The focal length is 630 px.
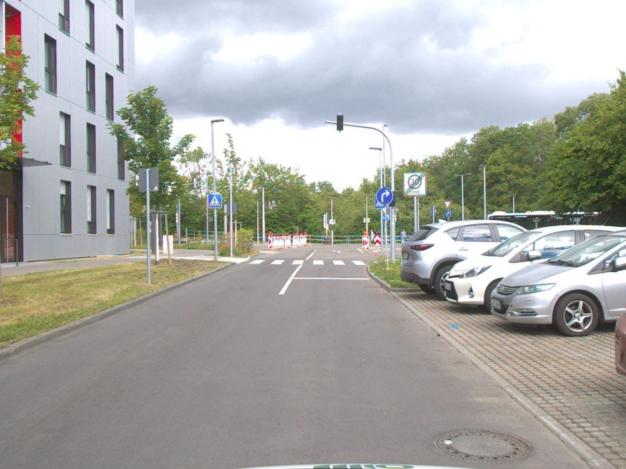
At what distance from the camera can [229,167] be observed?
39.4m

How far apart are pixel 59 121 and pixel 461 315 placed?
2182 cm

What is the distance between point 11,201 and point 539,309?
67.7 feet

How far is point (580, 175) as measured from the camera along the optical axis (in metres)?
22.9

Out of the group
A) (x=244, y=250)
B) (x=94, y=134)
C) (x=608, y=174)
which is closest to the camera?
(x=608, y=174)

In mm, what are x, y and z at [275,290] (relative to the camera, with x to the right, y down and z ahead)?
(-992, 1412, 16776)

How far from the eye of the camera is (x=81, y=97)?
29272 millimetres

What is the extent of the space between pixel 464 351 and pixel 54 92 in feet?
79.8

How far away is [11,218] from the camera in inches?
953

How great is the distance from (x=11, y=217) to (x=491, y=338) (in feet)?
67.4

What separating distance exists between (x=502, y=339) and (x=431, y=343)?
3.22ft

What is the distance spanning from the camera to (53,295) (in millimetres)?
13335

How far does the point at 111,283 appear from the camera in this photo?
637 inches

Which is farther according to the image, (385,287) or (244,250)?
(244,250)

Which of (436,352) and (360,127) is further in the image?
(360,127)

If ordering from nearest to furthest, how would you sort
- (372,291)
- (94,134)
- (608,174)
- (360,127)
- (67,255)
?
(372,291) < (608,174) < (360,127) < (67,255) < (94,134)

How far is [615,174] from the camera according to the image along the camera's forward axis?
861 inches

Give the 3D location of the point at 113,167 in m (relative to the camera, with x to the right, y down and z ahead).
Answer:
(-10.32, -3.34, 32.97)

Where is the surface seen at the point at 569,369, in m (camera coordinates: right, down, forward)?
(2.76, 1.39, 6.73)

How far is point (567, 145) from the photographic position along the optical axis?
26680 mm

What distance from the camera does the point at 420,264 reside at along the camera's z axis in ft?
44.9

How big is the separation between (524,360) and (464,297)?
418cm

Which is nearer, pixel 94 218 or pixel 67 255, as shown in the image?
pixel 67 255
